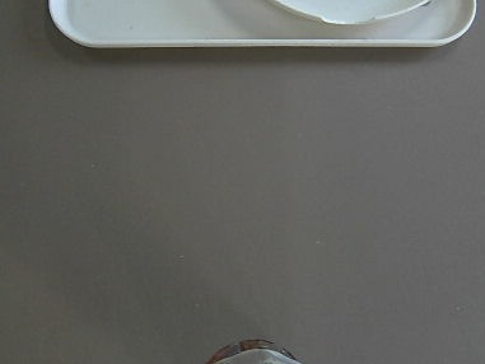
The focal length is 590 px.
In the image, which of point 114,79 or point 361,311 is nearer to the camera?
point 361,311

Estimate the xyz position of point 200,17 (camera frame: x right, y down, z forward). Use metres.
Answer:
(-0.030, -0.120, 0.430)

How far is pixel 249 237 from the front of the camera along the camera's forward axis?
1.297ft

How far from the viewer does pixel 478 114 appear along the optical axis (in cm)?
42.2

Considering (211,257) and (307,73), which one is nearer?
(211,257)

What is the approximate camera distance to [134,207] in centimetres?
39.7

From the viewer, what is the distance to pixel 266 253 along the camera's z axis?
0.393m

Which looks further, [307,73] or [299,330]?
[307,73]

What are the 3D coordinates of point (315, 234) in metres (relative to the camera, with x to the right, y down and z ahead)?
(0.049, 0.035, 0.397)

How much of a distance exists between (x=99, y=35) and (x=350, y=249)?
23.1 centimetres

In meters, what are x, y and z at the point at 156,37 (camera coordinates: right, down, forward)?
(-0.061, -0.104, 0.425)

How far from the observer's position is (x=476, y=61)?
1.416 feet

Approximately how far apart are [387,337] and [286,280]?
0.245 feet

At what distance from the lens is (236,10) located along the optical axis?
432 mm

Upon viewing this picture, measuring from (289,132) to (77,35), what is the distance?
6.50 inches

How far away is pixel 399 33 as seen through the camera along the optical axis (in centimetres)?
43.0

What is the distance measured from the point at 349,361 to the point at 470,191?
0.469 feet

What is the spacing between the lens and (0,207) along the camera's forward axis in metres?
0.393

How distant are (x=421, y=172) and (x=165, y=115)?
182 millimetres

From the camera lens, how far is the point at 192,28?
427 millimetres

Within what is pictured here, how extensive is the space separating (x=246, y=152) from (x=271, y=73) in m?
0.062
